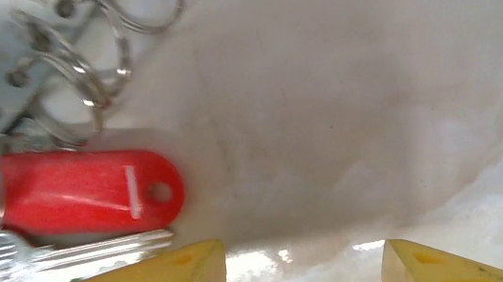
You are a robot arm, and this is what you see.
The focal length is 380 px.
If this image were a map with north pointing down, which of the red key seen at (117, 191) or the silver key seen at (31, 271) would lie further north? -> the silver key
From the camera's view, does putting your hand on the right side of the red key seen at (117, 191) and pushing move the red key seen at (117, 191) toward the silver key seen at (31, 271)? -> yes
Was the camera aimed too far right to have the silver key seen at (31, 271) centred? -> yes
